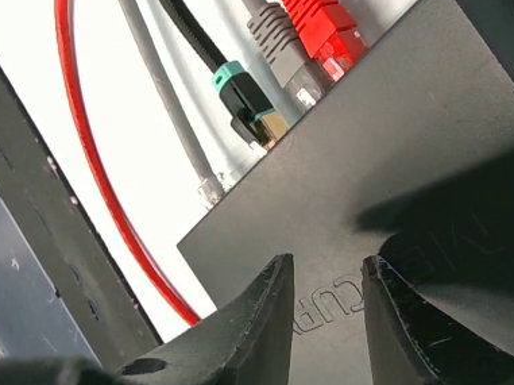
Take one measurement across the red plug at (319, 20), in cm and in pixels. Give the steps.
True size ≈ 1.4 cm
Opposite edges: (299, 37), (339, 4)
Size in the image = sqrt((339 - 299)^2 + (37 - 4)^2) = 52 px
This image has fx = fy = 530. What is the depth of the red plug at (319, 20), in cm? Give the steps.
Distance from the camera = focal length * true size / size in the image = 530 * 1.4 / 52 = 14.3 cm
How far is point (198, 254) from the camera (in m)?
0.213
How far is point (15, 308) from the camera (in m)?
0.538
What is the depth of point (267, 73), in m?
0.184
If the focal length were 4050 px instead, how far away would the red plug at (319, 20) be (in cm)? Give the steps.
Distance from the camera = focal length * true size / size in the image = 4050 * 1.4 / 52 = 109.0 cm
